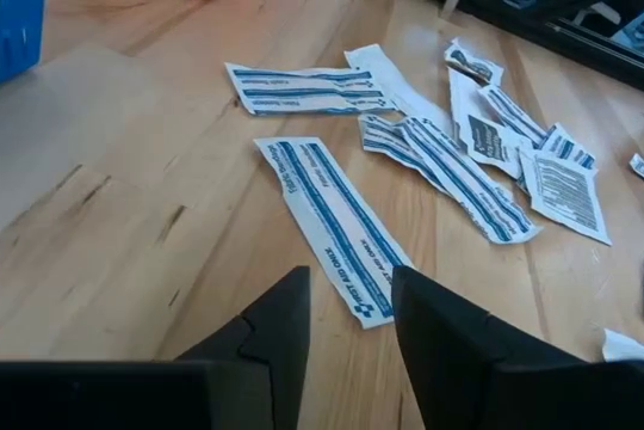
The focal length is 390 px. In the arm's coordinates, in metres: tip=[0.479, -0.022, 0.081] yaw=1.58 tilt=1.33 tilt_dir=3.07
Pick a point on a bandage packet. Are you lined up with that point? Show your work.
Bandage packet: pixel (558, 180)
Going straight down, the gripper lands at: (336, 322)
Offset right in the picture ≈ 0.126 m
Offset up in the picture ≈ 0.109 m
Picture right, in the arm's axes = (cos(yaw), sin(yaw)) = (cos(1.58), sin(1.58)) = (-0.009, 1.000)
Picture up, in the arm's axes = (-sin(yaw), cos(yaw)) = (-1.000, -0.009)
Move = offset right × picture right + offset up × picture up = 0.126 × (-0.009, 1.000) + 0.109 × (-1.000, -0.009) = (-0.110, 0.125) m
Goal = tip + move = (0.479, -0.022) + (-0.110, 0.125) = (0.369, 0.103) m
Length of the move = √((-0.110)² + 0.125²) = 0.167 m
Lined up (within 0.02 m)? 0.167 ≥ 0.02, so no
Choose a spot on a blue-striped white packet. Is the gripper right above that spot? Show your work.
Blue-striped white packet: pixel (311, 90)
Going straight down, the gripper lands at: (336, 322)
Offset right in the picture ≈ -0.018 m
Offset up in the picture ≈ 0.128 m
Picture right, in the arm's axes = (cos(yaw), sin(yaw)) = (cos(1.58), sin(1.58)) = (-0.009, 1.000)
Picture up, in the arm's axes = (-sin(yaw), cos(yaw)) = (-1.000, -0.009)
Move = offset right × picture right + offset up × picture up = -0.018 × (-0.009, 1.000) + 0.128 × (-1.000, -0.009) = (-0.128, -0.019) m
Goal = tip + move = (0.479, -0.022) + (-0.128, -0.019) = (0.351, -0.041) m
Length of the move = √((-0.128)² + (-0.019)²) = 0.129 m
Lined up (within 0.02 m)? 0.129 ≥ 0.02, so no
